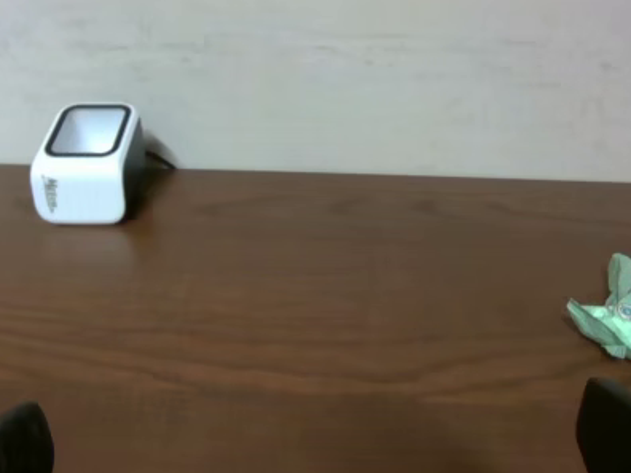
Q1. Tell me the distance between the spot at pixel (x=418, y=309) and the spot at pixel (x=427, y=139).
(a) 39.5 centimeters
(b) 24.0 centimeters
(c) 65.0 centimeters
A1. b

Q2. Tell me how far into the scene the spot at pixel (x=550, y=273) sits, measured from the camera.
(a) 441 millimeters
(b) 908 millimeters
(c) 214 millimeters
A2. a

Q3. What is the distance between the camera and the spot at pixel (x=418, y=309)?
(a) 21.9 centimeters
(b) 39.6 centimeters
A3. b

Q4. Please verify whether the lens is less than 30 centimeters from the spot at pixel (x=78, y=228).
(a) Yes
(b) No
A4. b

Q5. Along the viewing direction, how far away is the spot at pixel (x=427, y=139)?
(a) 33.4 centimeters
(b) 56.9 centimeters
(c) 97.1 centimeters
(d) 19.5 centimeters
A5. b

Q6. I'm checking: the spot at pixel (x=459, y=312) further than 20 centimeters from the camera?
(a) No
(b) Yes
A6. b

